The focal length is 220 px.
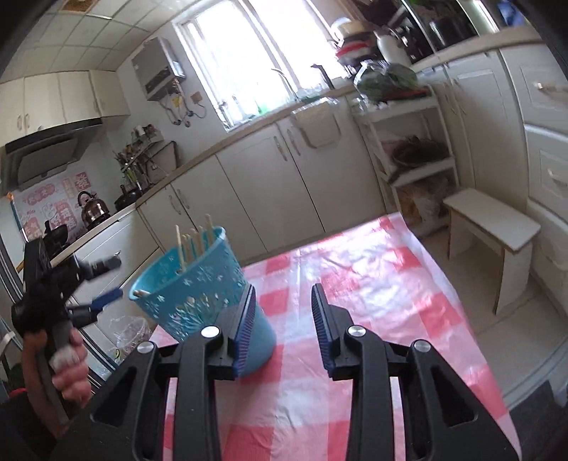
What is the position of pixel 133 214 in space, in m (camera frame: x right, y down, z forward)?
(-1.037, -0.158, 1.241)

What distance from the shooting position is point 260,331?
235 millimetres

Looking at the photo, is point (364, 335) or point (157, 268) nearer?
point (364, 335)

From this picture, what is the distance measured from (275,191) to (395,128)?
0.700 m

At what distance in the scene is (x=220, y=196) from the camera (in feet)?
3.918

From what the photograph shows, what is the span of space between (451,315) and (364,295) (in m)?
0.119

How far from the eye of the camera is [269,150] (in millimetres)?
1039

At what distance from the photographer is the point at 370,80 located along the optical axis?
0.632 m

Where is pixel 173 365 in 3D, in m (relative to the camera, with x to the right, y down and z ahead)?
(-0.040, 0.046, 0.062)

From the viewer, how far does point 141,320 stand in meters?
0.856

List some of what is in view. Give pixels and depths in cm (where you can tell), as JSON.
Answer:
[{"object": "red-and-white checked tablecloth", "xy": [372, 283], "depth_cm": 27.1}, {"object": "teal basket", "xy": [198, 298], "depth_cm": 17.7}, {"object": "kettle", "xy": [93, 210]}]

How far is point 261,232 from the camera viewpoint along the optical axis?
127.3cm

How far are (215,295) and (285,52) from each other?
5.912ft

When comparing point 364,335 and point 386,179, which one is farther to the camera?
point 386,179

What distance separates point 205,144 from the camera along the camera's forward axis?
5.112 ft

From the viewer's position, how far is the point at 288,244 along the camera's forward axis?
129.2 cm

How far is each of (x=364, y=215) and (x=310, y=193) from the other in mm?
321

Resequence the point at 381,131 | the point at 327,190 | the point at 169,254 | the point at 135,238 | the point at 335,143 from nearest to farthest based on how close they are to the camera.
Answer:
1. the point at 169,254
2. the point at 381,131
3. the point at 335,143
4. the point at 327,190
5. the point at 135,238
